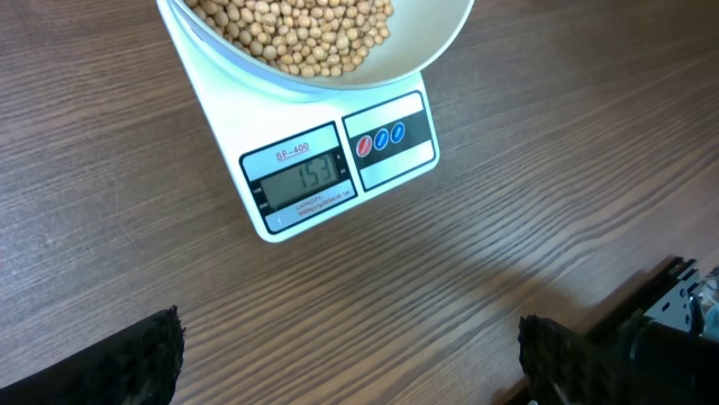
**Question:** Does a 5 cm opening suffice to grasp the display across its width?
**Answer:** Yes

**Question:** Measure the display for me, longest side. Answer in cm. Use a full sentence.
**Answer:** The object referred to as the display is roughly 5 cm long.

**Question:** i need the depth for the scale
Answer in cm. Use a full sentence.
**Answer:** In this image, the depth of the scale is roughly 24 cm.

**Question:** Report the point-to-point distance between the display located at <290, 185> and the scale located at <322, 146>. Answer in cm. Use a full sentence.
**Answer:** The distance from the display located at <290, 185> to the scale located at <322, 146> is 3 cm.

